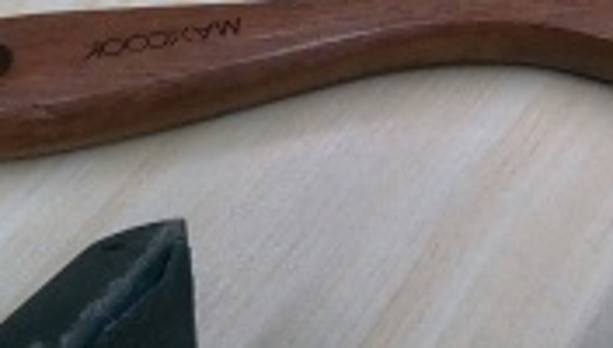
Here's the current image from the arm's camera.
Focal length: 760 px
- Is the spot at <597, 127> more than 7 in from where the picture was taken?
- no
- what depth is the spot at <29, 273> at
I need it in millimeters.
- Estimated at 126 mm.
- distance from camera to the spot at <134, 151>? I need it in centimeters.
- 13.6 cm, roughly.
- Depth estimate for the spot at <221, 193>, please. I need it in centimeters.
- Close to 13.1 cm.
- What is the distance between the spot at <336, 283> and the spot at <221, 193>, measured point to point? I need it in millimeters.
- Estimated: 25 mm.
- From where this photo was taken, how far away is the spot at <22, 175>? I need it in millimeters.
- 134 mm, roughly.
